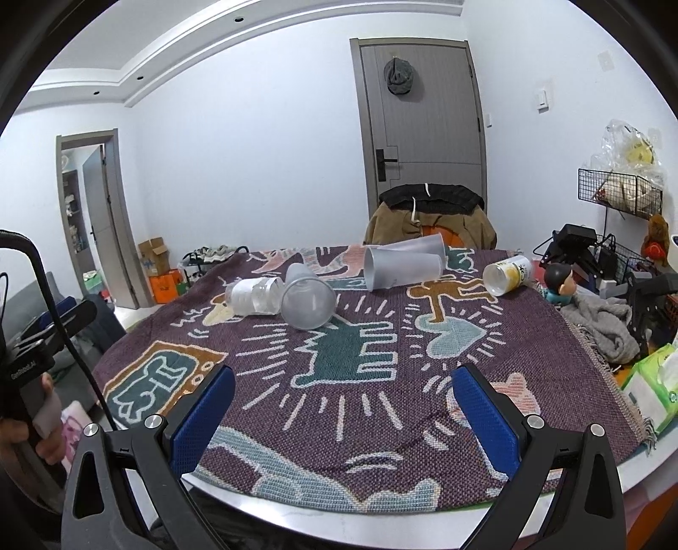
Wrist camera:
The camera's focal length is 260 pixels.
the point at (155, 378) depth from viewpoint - 0.3 meters
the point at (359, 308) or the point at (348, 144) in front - the point at (359, 308)
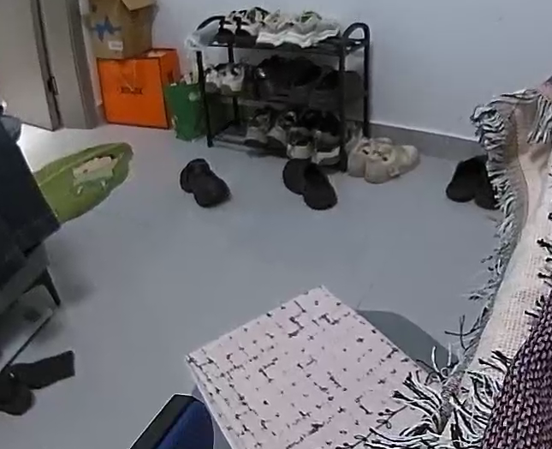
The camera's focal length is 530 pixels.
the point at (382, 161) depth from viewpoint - 1.8 meters
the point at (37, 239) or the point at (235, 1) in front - the point at (37, 239)
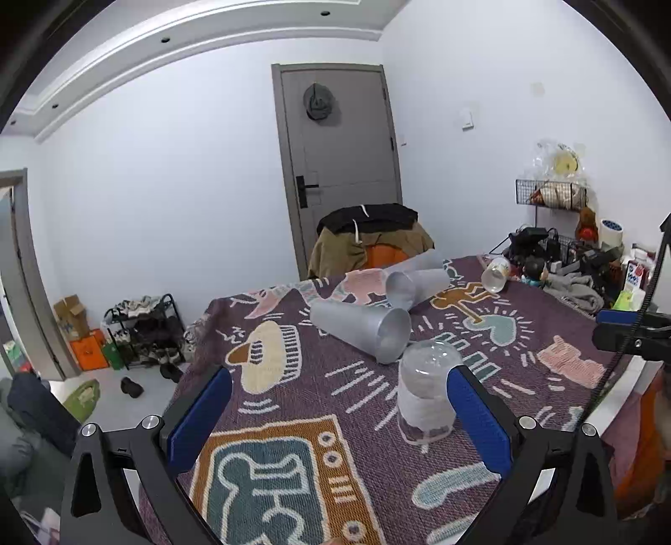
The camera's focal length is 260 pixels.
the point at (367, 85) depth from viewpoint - 1.5 meters
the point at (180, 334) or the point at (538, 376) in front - the point at (538, 376)
